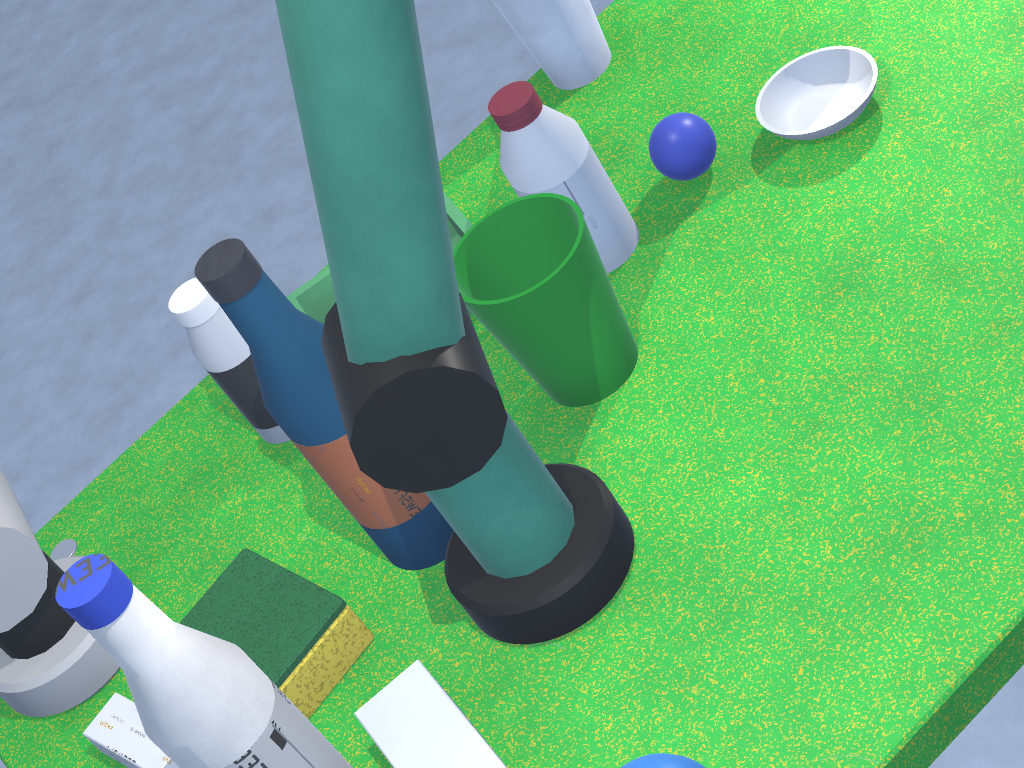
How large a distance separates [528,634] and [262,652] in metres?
0.154

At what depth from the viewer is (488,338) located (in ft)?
4.121

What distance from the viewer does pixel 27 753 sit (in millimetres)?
1194

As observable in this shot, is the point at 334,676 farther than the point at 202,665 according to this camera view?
Yes

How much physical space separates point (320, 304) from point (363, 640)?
0.948 feet

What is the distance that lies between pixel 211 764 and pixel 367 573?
0.238 meters

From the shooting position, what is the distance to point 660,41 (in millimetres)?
1387

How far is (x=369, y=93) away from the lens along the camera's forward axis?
85.7cm

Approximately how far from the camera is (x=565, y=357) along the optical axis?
113.8 centimetres

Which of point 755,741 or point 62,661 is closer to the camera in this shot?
point 755,741

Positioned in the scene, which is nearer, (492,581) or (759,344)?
(492,581)

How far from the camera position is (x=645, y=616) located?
1.044m

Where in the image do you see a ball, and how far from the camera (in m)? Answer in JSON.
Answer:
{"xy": [682, 146], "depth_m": 1.239}

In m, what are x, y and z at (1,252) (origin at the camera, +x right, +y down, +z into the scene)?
(-0.847, -0.218, 3.307)

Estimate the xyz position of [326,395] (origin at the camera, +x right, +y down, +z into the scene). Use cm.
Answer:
(-9.8, 0.6, 105.3)

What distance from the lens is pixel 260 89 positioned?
3275 mm

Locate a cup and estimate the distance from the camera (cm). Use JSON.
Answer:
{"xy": [555, 314], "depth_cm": 111.1}

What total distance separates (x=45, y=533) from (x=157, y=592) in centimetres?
13.5

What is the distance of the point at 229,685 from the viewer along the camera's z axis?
0.933 meters
